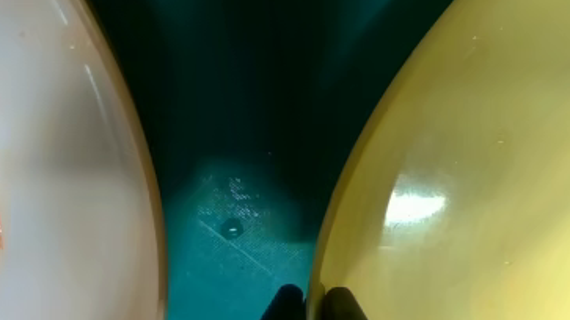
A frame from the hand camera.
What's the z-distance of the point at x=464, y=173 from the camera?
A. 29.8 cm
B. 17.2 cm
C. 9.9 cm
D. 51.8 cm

C.

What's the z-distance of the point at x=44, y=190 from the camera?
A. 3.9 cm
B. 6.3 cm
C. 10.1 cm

C.

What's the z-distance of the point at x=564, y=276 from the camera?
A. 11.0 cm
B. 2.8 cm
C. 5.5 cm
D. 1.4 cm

A.

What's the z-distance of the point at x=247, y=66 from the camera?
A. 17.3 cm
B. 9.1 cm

B.

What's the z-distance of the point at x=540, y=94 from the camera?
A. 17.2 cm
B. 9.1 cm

B.

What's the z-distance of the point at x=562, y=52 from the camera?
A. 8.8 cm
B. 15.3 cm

A.

